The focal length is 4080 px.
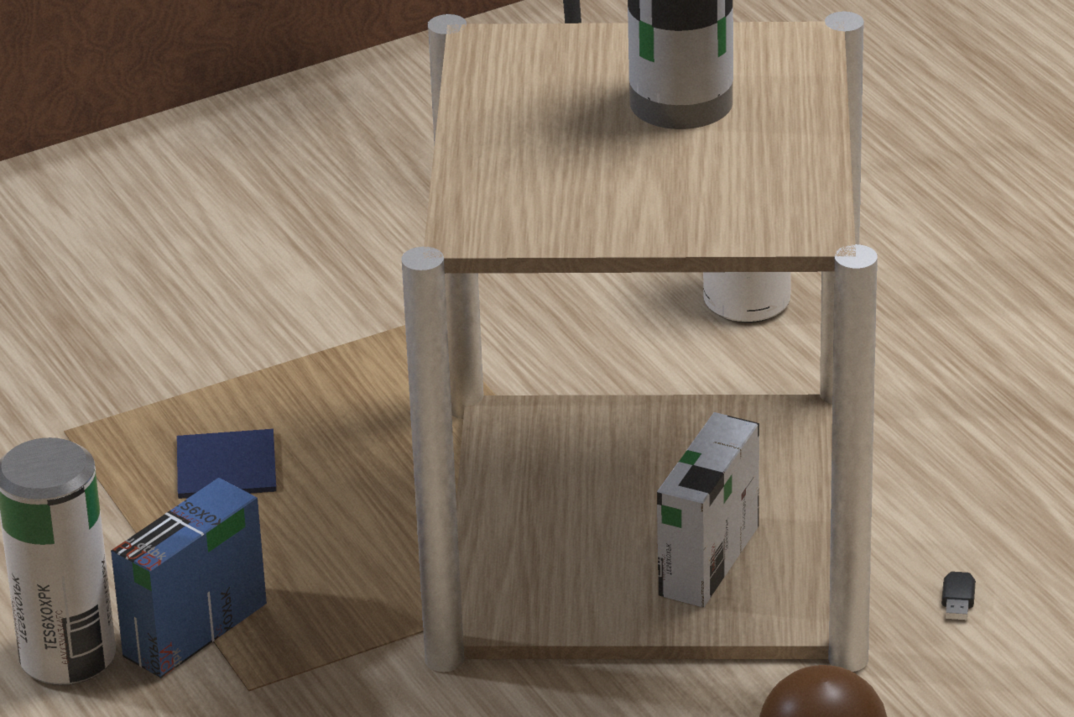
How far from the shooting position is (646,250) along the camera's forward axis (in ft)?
6.790

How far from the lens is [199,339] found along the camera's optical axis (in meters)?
2.480

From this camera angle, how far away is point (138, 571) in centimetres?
217.8

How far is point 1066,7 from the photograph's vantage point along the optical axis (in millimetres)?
2773

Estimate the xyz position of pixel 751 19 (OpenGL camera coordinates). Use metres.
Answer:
(0.146, 0.230, -2.772)

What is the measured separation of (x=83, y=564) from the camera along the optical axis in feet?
7.119

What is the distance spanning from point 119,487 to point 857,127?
1.555 feet

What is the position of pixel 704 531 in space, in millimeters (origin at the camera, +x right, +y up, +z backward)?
(91, -93, -2206)

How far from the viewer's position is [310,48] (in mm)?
2732

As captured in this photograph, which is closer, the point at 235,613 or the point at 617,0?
the point at 235,613

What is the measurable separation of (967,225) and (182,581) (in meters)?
0.620

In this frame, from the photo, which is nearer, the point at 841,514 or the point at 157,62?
the point at 841,514

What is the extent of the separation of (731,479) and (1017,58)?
0.599 meters

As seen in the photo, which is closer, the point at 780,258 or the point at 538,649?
the point at 780,258

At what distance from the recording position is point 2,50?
2.610m

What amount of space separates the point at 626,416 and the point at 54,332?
14.43 inches

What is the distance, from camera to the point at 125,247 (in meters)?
2.566
